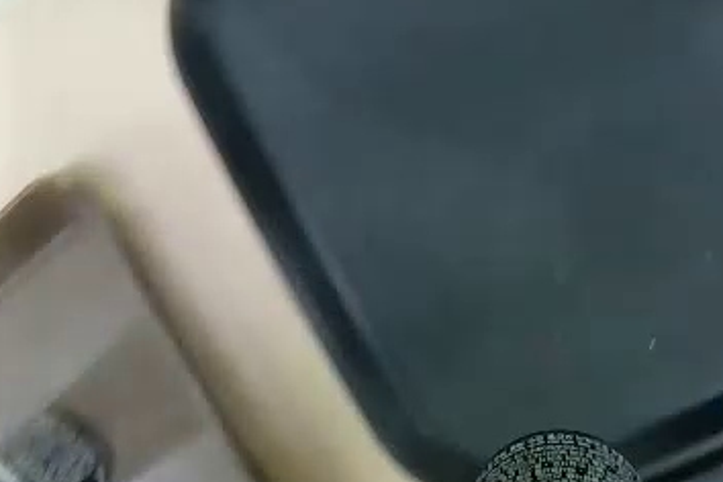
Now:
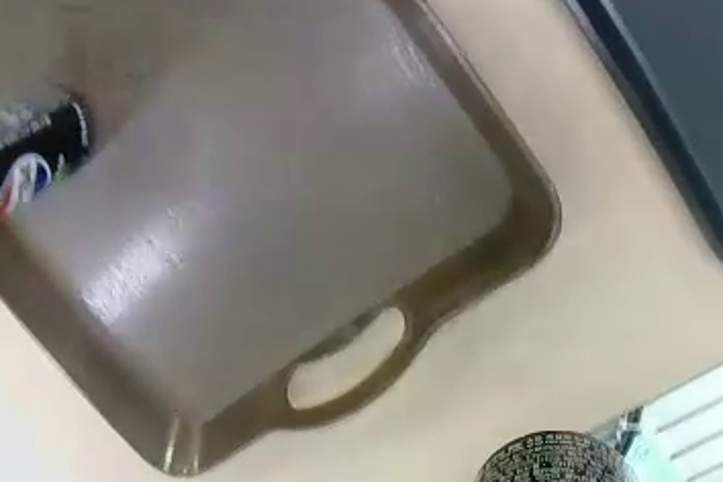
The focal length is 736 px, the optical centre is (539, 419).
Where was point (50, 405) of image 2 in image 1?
out of view
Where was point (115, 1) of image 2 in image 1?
out of view
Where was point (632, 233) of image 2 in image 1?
out of view
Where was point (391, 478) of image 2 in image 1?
out of view
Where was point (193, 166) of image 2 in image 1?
out of view
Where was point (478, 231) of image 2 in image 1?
out of view
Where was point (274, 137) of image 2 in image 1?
out of view
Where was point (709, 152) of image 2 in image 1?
out of view
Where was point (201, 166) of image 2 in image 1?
out of view
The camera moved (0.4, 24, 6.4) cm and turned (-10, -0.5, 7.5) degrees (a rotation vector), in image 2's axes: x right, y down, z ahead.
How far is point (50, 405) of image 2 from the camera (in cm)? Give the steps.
In image 1: out of view, so can't triangulate
Estimated depth ≈ 40.3 cm
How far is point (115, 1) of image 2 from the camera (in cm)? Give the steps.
In image 1: out of view, so can't triangulate
Estimated depth ≈ 27.2 cm
